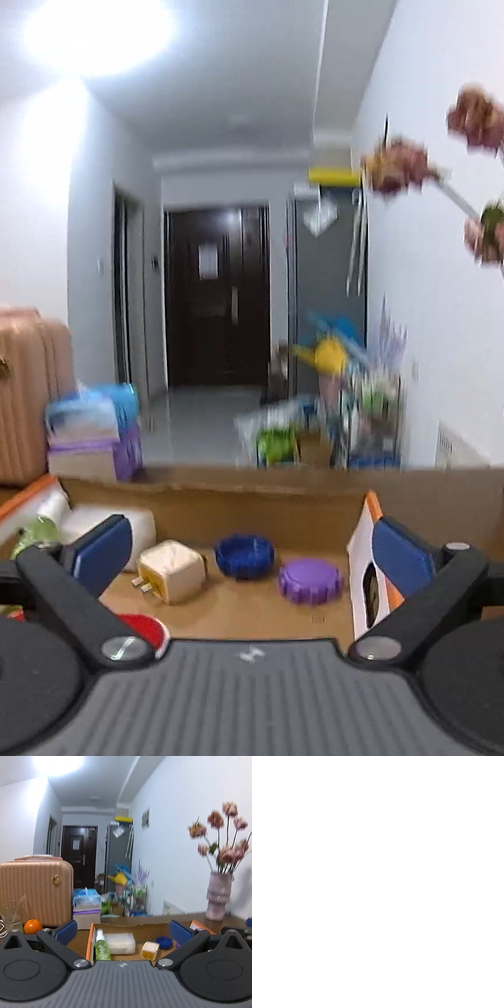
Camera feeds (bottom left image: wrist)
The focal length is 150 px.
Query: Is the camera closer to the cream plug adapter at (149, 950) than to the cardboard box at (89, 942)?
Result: No.
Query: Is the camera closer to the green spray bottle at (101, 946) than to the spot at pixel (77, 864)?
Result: Yes.
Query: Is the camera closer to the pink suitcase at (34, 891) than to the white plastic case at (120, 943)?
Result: No.
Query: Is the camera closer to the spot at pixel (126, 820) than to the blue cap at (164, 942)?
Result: No.
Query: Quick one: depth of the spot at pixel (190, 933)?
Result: That's 3.8 in.
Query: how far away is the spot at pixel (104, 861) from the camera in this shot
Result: Depth: 187.6 in.
